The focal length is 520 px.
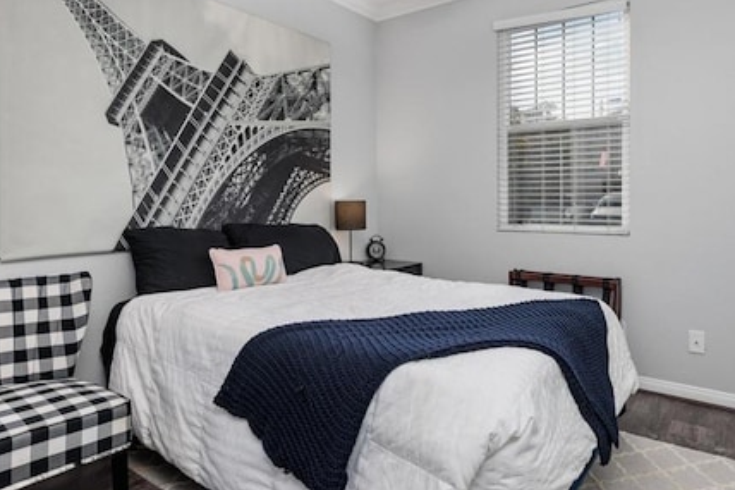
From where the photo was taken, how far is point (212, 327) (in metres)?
2.11

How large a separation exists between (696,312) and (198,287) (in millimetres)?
2792

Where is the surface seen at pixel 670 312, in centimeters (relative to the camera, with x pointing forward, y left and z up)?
(308, -183, -40)

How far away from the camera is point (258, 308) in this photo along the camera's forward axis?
2249mm

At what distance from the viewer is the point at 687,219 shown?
296cm

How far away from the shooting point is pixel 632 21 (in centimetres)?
304

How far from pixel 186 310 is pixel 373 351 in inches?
40.5

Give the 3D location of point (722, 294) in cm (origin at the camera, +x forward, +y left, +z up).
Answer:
(289, -202, -28)

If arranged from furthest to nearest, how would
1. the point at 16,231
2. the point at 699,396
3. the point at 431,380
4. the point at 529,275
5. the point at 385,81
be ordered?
the point at 385,81
the point at 529,275
the point at 699,396
the point at 16,231
the point at 431,380

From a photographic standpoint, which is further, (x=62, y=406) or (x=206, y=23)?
(x=206, y=23)

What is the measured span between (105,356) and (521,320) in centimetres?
198

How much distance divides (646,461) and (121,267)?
8.84 ft

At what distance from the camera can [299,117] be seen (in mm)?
3685

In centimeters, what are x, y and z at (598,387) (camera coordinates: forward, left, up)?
(186, -83, -50)

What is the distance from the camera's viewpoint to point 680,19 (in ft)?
9.44

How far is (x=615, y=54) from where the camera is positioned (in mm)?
3162

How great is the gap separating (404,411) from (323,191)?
8.76 feet

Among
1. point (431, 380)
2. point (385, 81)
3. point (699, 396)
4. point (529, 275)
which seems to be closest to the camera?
point (431, 380)

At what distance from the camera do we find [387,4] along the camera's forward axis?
13.7 ft

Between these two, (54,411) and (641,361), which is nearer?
(54,411)

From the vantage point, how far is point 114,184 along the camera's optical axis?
271 cm

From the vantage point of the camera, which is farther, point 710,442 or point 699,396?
point 699,396

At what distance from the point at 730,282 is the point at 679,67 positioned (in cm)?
127
